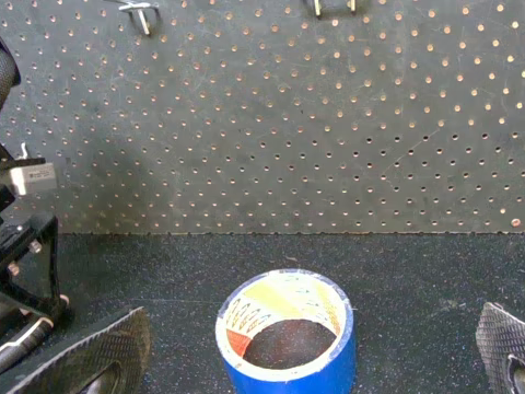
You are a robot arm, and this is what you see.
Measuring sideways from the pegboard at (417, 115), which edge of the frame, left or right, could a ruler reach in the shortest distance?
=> right
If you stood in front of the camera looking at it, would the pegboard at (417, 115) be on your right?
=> no
